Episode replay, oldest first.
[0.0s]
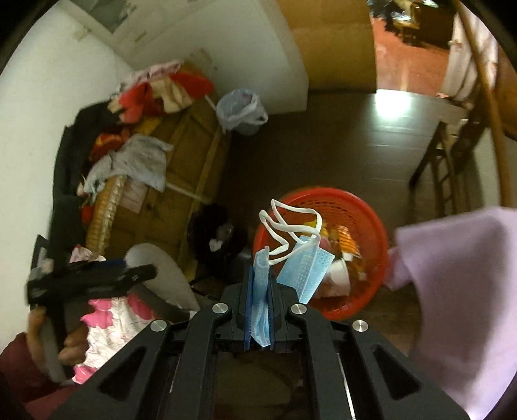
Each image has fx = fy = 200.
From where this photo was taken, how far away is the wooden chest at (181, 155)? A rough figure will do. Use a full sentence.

The estimated depth of the wooden chest at (181, 155) from the camera is 84 cm.

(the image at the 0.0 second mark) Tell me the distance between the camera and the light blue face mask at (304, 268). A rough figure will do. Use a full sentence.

The light blue face mask at (304, 268) sits 14 cm from the camera.

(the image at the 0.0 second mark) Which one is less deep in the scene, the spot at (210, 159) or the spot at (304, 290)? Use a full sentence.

Of the spot at (210, 159) and the spot at (304, 290), nearest the camera position is the spot at (304, 290).

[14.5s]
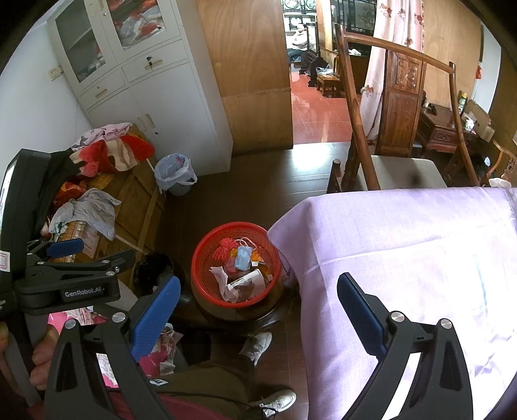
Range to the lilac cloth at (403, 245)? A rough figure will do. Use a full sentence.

The camera is separated from the lilac cloth at (403, 245) by 22 cm.

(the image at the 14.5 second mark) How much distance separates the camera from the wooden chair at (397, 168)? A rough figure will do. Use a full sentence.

From the look of it, the wooden chair at (397, 168) is 61 cm from the camera.

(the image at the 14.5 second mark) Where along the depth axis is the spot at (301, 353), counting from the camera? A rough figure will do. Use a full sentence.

The distance between the lens and the spot at (301, 353) is 75 cm.

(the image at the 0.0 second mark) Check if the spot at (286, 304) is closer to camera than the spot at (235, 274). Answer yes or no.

yes

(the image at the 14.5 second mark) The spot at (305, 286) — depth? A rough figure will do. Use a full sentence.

The photo places the spot at (305, 286) at a depth of 22 cm.

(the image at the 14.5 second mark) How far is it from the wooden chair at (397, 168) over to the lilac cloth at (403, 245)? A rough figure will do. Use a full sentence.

The direct distance between the wooden chair at (397, 168) and the lilac cloth at (403, 245) works out to 56 cm.

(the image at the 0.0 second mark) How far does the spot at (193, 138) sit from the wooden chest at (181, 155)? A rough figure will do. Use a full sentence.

A straight line from the wooden chest at (181, 155) to the spot at (193, 138) would be 13 cm long.

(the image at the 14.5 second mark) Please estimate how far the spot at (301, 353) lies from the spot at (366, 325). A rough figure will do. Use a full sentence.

A straight line from the spot at (301, 353) to the spot at (366, 325) would be 89 cm long.

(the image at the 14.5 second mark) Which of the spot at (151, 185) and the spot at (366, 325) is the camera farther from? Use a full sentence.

Of the spot at (151, 185) and the spot at (366, 325), the one sitting further away is the spot at (151, 185).

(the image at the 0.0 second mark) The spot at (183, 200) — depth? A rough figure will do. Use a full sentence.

The estimated depth of the spot at (183, 200) from the camera is 89 cm.

